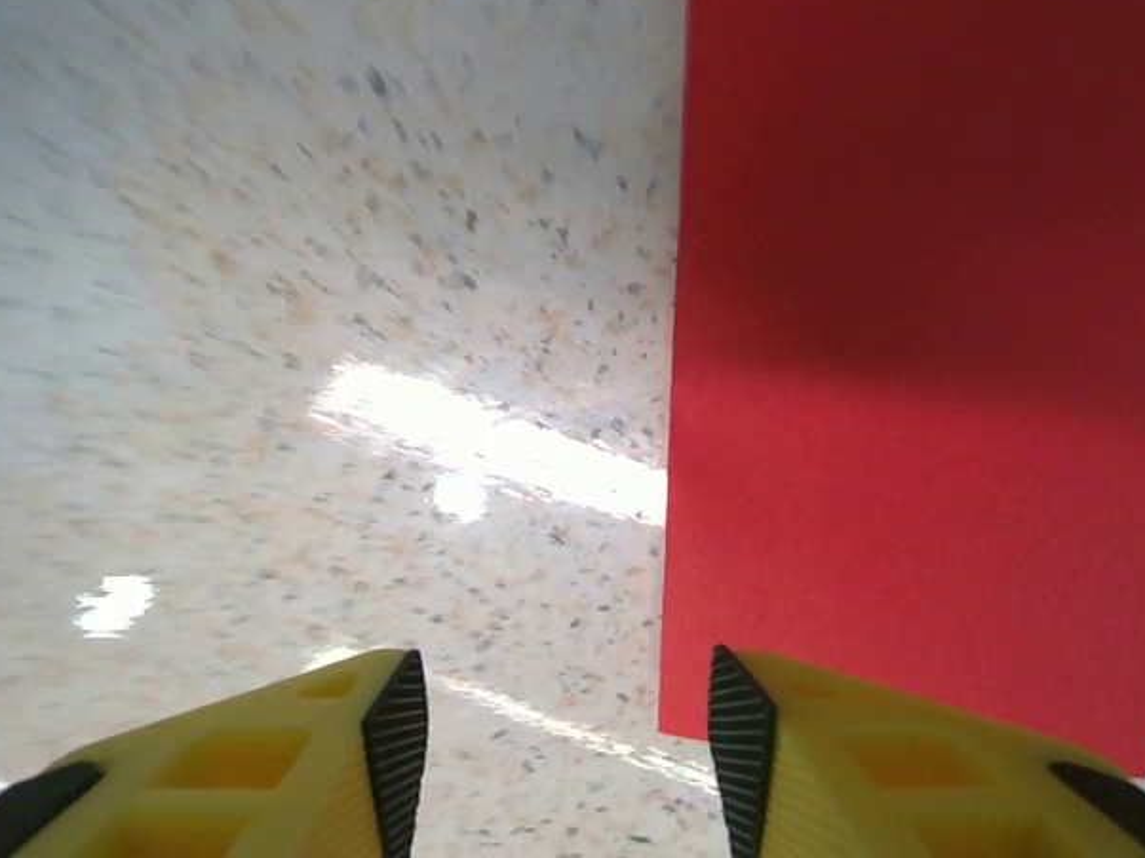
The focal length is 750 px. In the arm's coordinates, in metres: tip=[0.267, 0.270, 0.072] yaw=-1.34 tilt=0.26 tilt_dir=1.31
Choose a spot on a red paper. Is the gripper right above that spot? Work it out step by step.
Red paper: at (917, 444)
Where the gripper would land: (639, 476)
Gap right in the image ≈ 0.051 m
Gap up in the image ≈ 0.012 m
Image right, in the arm's axes = (cos(yaw), sin(yaw)) = (cos(-1.34), sin(-1.34)) = (0.229, -0.973)
Image up, in the arm's axes = (-sin(yaw), cos(yaw)) = (0.973, 0.229)
Move = gap right · image right + gap up · image up = 0.051 · (0.229, -0.973) + 0.012 · (0.973, 0.229) = (0.023, -0.047) m
Target = tip + move = (0.267, 0.270) + (0.023, -0.047) = (0.290, 0.223) m
Distance to move = √(0.023² + (-0.047)²) = 0.052 m
Lined up (within 0.02 m)? 0.052 ≥ 0.02, so no
